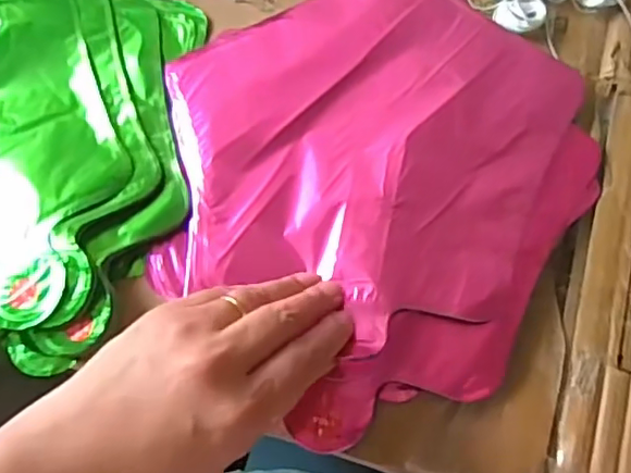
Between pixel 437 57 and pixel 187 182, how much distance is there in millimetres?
165

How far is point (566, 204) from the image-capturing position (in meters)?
0.33

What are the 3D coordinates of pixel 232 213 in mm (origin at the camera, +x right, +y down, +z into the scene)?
(-45, -13, 345)

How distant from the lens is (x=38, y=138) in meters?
0.37

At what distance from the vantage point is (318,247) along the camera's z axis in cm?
33.1

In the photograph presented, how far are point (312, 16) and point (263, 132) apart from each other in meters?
0.09

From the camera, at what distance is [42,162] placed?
1.195 feet

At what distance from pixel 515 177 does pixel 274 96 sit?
0.15m

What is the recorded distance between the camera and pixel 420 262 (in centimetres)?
31.8

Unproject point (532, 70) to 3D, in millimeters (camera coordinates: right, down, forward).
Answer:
(129, -99, 355)

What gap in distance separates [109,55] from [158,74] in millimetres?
35

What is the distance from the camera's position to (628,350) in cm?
30.5

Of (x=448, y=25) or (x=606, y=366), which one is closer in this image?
(x=606, y=366)

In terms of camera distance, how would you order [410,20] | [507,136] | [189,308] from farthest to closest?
[410,20] → [507,136] → [189,308]

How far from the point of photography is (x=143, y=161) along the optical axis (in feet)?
1.19

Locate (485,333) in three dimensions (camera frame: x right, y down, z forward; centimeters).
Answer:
(8.6, 4.9, 30.8)

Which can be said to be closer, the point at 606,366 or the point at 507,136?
the point at 606,366

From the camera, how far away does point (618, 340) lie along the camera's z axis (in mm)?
308

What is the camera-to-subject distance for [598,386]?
30.1cm

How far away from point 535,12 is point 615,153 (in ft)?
0.34

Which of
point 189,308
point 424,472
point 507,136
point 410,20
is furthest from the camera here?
point 410,20

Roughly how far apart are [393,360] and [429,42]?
19.2 cm
